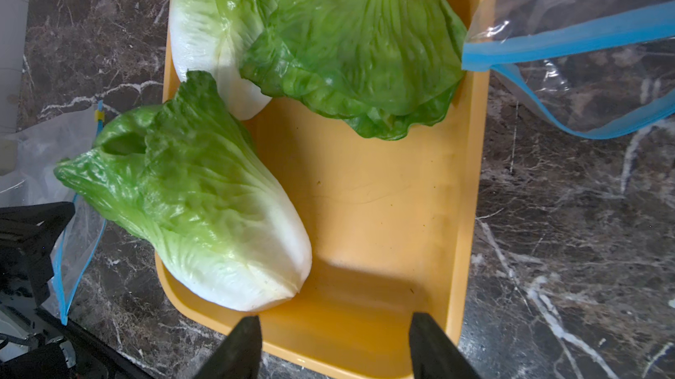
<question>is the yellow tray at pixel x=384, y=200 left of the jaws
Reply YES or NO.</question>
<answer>NO.</answer>
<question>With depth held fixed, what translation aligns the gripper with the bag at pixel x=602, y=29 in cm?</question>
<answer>right 10.5, then up 8.6</answer>
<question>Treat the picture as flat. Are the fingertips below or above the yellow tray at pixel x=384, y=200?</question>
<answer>Below.</answer>
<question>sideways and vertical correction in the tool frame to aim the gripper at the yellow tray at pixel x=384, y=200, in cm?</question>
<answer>right 4.1, then down 3.8</answer>
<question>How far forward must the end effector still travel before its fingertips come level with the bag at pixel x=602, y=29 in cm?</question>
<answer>5.9</answer>
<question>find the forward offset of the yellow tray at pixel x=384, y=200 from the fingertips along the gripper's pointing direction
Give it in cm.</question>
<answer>14.0</answer>
